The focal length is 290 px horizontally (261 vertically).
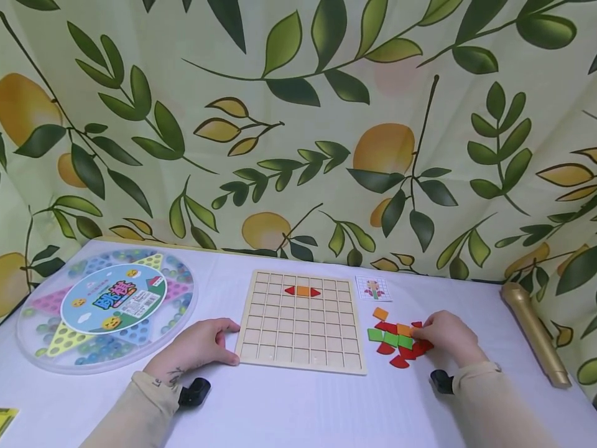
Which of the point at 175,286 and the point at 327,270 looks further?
the point at 327,270

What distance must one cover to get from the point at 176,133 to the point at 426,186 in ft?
1.536

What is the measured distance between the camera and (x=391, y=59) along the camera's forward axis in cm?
40.5

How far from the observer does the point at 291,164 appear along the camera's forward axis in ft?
1.753

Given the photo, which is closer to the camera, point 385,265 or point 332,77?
point 332,77

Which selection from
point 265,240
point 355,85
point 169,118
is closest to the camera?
point 355,85

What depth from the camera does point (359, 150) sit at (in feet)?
1.661

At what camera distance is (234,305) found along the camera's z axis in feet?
1.836

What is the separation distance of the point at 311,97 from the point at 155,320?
492 mm

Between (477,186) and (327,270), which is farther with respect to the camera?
(327,270)

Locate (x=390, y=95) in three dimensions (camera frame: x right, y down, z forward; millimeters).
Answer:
(138, -216, 438)

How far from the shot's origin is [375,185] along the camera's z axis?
533 mm

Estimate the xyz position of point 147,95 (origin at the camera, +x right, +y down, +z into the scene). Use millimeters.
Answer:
(-243, -229, 458)

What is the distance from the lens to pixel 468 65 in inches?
15.96

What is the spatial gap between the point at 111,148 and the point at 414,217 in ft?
1.989

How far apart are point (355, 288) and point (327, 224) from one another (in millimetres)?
170

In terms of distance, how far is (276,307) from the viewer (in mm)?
569

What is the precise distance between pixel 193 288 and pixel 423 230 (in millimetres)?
494

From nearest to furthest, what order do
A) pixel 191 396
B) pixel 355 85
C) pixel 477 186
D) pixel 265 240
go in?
1. pixel 191 396
2. pixel 355 85
3. pixel 477 186
4. pixel 265 240

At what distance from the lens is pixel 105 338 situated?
0.462m

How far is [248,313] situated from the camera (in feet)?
1.799

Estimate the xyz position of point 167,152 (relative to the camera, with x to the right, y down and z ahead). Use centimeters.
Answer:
(-23.9, -14.4, 52.2)

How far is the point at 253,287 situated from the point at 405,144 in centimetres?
41.9
